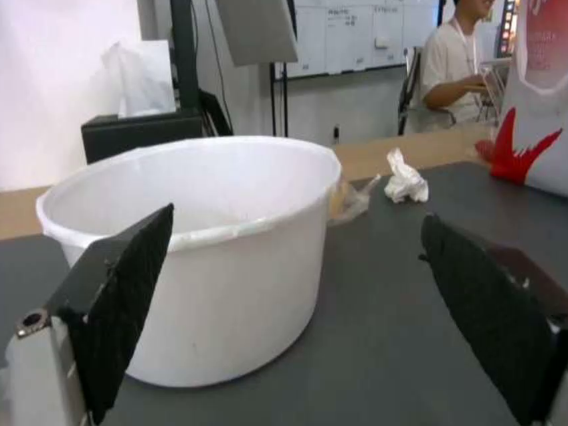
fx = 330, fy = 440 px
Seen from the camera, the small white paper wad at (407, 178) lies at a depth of 17.4 inches.
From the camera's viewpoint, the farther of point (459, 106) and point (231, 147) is point (459, 106).
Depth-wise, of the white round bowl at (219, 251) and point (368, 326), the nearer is the white round bowl at (219, 251).
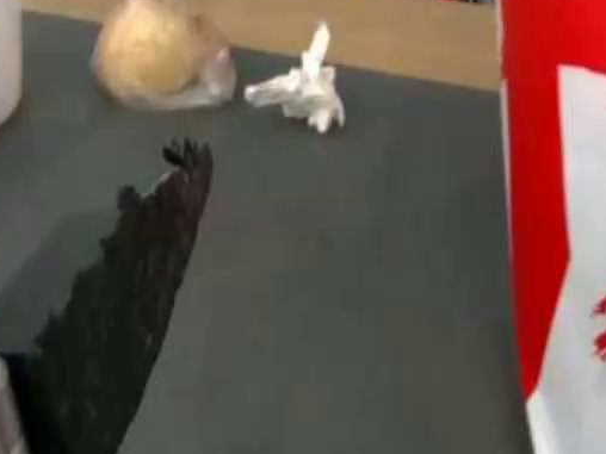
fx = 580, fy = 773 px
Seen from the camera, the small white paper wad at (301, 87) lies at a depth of 16.7 inches.
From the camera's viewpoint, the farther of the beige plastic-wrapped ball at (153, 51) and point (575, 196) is the beige plastic-wrapped ball at (153, 51).
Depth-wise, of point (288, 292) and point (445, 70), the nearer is point (288, 292).
